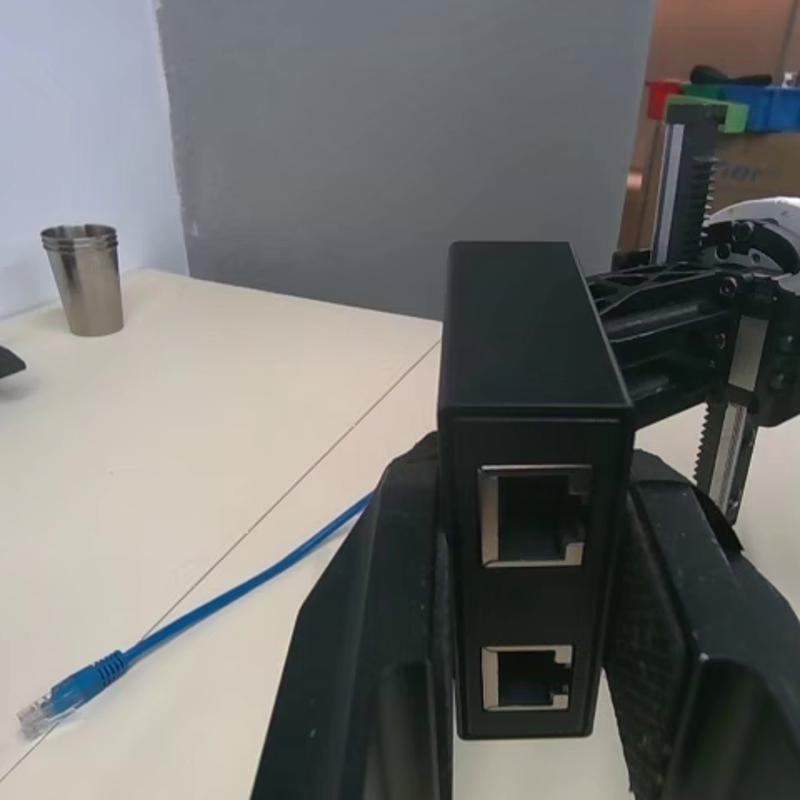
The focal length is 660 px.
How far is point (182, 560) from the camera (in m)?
0.360
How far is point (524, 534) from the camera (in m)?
0.076
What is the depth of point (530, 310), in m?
0.088
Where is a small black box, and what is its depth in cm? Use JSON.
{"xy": [534, 399], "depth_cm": 6.9}
